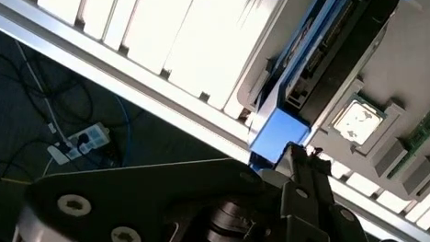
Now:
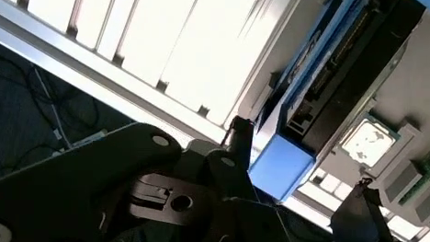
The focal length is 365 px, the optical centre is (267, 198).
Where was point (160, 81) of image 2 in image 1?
[163, 69]
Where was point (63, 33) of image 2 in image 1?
[72, 25]
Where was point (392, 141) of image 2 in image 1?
[380, 120]
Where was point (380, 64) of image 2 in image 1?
[364, 46]
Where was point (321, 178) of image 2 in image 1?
hidden
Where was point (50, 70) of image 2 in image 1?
[60, 61]
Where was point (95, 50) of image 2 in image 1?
[101, 40]
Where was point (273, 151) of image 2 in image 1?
[274, 123]
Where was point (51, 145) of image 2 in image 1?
[46, 140]
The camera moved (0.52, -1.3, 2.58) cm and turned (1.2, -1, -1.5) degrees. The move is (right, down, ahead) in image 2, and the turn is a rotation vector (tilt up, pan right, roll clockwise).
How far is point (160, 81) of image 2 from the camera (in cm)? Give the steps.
Same point in image 1: (163, 69)
Lens distortion: small
Without the rotation = (163, 69) rotated by (-1.2, 1, 1.5) degrees = (174, 76)
Shift in x = 174 - 160 = 14 px
Pixels from centre = 174 - 267 = -93 px
Depth = (focal length * move right - pixels from centre * move ahead) / shift = (365 * 0.52 - (-93) * 2.58) / 14 = (189.8 - (-239.94)) / 14 = 429.74 / 14 = 30.7 cm
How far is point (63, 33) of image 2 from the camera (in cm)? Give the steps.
Same point in image 1: (72, 25)
Lens distortion: small
Without the rotation = (72, 25) rotated by (-1.2, 1, 1.5) degrees = (86, 31)
Shift in x = 86 - 63 = 23 px
Pixels from centre = 86 - 267 = -181 px
Depth = (focal length * move right - pixels from centre * move ahead) / shift = (365 * 0.52 - (-181) * 2.58) / 23 = (189.8 - (-466.98)) / 23 = 656.78 / 23 = 28.6 cm
